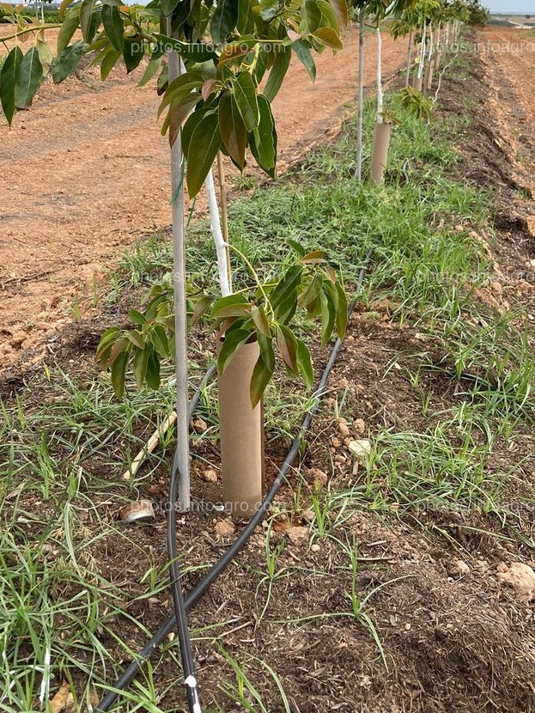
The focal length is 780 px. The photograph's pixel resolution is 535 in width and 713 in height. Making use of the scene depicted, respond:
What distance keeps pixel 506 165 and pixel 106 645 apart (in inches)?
289

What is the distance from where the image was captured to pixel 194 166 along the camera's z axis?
150 centimetres

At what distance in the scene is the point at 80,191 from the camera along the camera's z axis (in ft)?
23.1

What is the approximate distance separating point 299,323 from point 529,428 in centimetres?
103

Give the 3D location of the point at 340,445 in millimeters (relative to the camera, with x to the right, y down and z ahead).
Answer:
(256, 310, 2821)

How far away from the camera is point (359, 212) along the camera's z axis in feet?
15.8

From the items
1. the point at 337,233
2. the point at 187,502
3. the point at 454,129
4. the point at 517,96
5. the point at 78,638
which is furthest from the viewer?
the point at 517,96

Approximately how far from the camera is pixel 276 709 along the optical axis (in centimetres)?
188

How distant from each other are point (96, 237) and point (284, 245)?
76.1 inches

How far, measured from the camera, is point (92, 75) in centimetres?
1454

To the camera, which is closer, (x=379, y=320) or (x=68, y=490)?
(x=68, y=490)

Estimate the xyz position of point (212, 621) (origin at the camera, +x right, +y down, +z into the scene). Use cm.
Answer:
(-15, 68, 208)

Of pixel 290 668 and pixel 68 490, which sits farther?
pixel 68 490

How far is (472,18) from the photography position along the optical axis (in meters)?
43.3

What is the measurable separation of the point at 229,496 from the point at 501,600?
32.2 inches

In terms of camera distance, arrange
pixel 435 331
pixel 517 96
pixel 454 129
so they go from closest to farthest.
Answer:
pixel 435 331, pixel 454 129, pixel 517 96

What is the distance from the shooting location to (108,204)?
21.6 ft

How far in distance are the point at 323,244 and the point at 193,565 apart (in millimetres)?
2528

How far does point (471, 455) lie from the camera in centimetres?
283

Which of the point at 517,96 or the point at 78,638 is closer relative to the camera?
the point at 78,638

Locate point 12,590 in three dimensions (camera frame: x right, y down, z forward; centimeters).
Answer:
(-65, 59, 199)

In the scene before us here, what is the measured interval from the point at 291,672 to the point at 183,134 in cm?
131

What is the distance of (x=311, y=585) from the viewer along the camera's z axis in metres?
2.23
